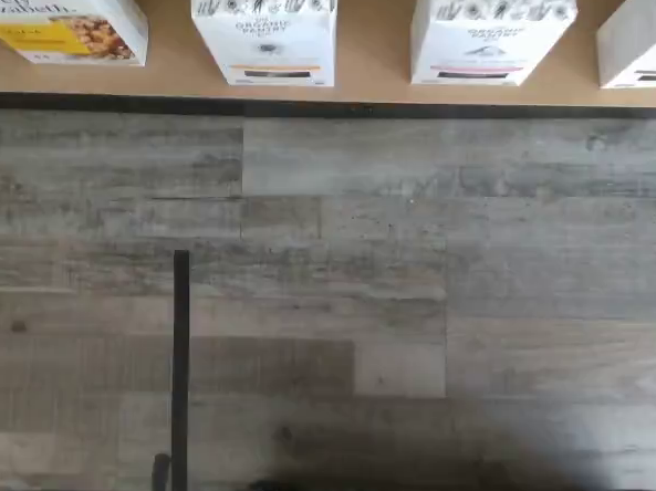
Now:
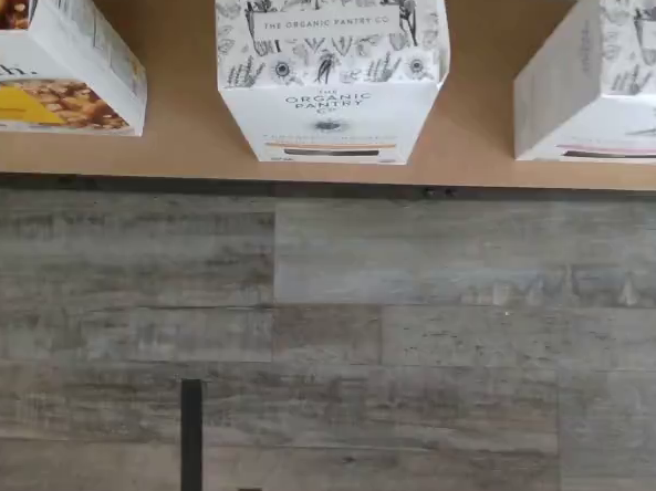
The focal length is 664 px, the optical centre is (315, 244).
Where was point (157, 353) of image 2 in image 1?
[156, 231]
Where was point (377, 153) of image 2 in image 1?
[309, 74]
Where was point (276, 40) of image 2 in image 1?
out of view
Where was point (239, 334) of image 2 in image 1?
[216, 217]
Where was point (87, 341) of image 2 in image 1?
[105, 222]
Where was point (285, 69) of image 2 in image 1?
[234, 3]
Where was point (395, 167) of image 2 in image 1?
[326, 88]
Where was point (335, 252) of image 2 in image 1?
[288, 158]
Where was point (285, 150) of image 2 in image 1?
[245, 73]
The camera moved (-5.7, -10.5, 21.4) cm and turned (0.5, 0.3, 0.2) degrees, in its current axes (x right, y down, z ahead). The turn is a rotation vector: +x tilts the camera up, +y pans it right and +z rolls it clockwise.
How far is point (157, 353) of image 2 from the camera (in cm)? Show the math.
In image 1: (156, 231)
Lens distortion: small
Without the rotation = (156, 231) rotated by (-0.5, -0.3, -0.2) degrees = (152, 237)
Parallax in y = 237 - 353 = -116 px
Pixels from centre = 237 - 244 = -7 px
Depth = (focal length · move down - pixels from centre · move ahead) / parallax = (664 · (-10.5) - (-7) · 21.4) / (-116) = (-6972 - (-149.8)) / (-116) = -6822.2 / (-116) = 58.8 cm
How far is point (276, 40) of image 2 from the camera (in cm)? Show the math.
In image 1: out of view, so can't triangulate
Depth by eye ≈ 35.5 cm
